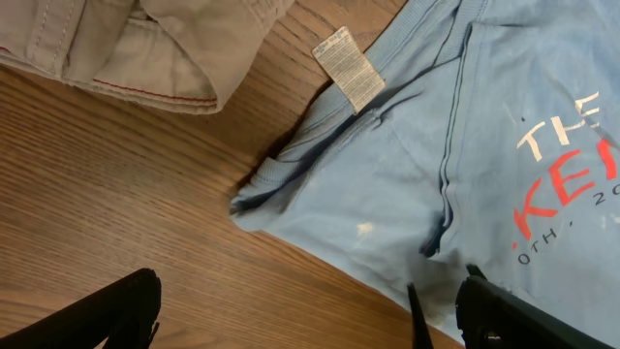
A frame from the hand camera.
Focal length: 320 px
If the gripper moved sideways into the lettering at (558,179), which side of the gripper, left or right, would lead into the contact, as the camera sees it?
right
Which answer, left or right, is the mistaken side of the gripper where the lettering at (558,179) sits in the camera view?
left
